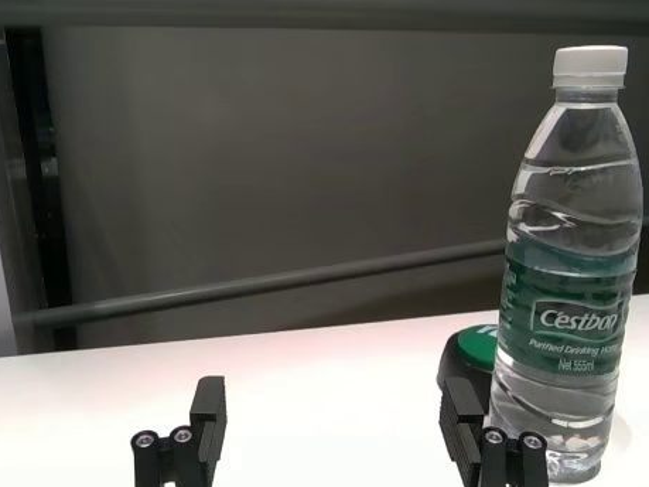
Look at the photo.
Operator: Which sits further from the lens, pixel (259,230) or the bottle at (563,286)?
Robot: pixel (259,230)
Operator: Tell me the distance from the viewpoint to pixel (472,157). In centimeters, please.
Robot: 103.0 cm
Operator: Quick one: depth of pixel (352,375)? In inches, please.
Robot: 16.4 in
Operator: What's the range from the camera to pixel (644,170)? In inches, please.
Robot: 47.7 in
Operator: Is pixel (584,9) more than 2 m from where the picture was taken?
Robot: no
